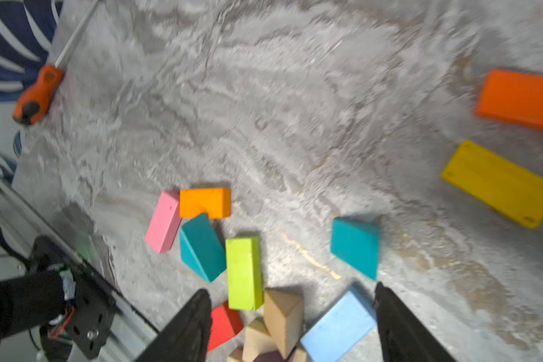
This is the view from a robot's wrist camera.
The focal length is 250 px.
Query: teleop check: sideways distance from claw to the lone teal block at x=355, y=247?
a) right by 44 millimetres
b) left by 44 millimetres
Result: a)
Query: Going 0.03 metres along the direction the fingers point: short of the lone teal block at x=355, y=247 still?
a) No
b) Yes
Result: b)
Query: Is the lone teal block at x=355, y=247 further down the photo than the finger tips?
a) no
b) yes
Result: a)
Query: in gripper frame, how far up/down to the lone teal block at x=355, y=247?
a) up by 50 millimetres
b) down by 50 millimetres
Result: b)
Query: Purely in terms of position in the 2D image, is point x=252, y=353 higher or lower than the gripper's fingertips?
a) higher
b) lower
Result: b)
